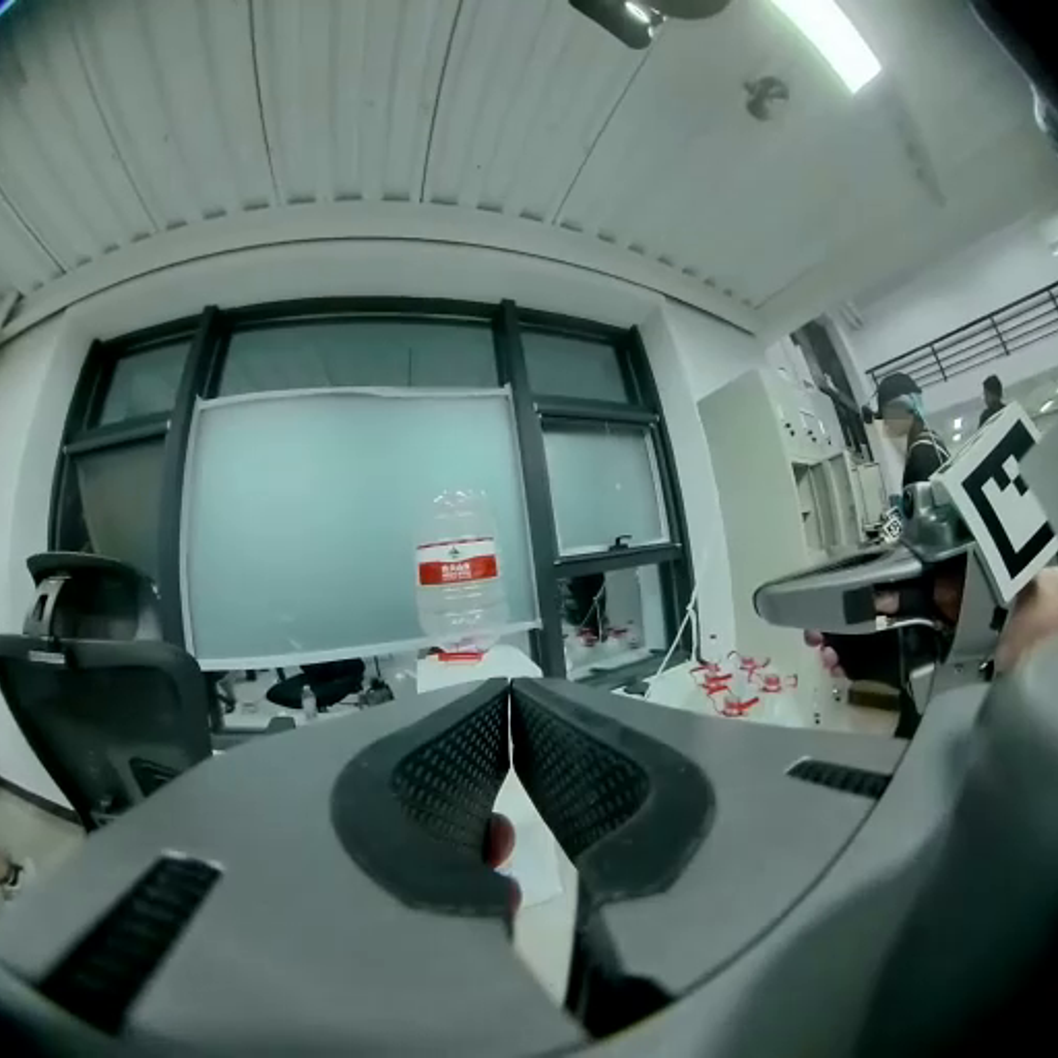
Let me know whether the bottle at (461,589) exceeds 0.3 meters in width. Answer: Nope.
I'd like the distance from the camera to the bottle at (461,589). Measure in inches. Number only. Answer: 28.1
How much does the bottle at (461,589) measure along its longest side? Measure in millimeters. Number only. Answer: 399
